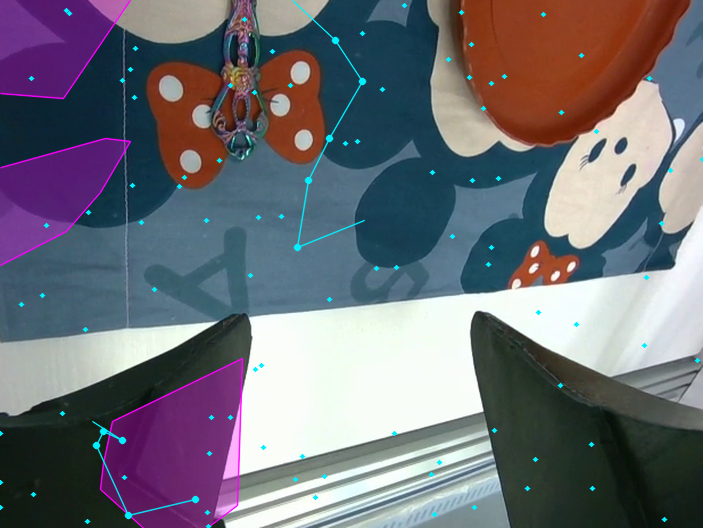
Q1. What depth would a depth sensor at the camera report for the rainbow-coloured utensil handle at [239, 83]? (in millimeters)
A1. 188

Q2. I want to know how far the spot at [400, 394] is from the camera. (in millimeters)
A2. 363

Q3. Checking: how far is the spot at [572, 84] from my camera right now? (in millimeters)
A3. 276

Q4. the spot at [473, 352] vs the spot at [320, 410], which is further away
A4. spot at [320, 410]

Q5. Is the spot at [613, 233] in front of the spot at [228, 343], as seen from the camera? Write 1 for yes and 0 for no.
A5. 0

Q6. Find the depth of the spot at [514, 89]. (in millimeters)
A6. 255

